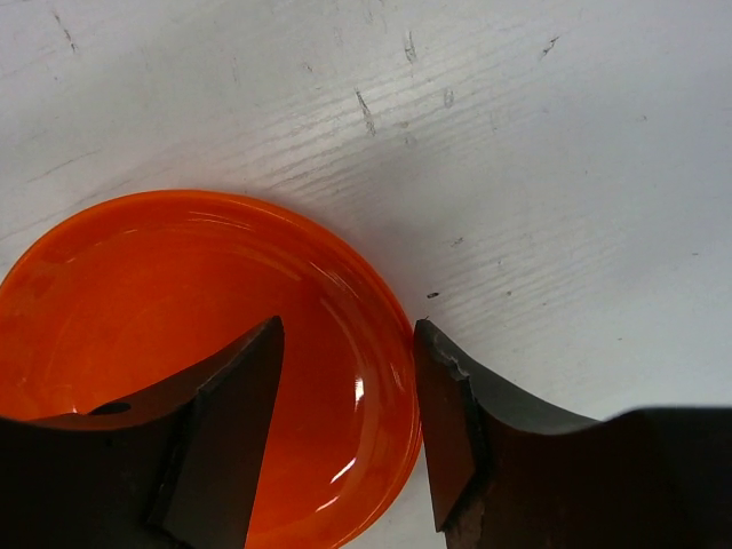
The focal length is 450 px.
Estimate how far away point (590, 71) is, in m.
0.15
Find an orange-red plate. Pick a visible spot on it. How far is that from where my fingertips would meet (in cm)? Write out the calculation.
Where the fingertips would meet: pixel (347, 331), depth ≈ 14.9 cm
Orange-red plate: pixel (160, 296), depth ≈ 16.0 cm
Forward = object depth − fingertip depth = 16.0 − 14.9 = 1.1 cm
Right of the fingertips ≈ -6.8 cm
Down from the fingertips ≈ -1.1 cm
Distance = √(forward² + right² + down²) = √(1.1² + (-6.8)² + (-1.1)²) = 7.0 cm
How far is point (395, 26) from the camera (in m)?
0.14
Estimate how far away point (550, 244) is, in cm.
16.2
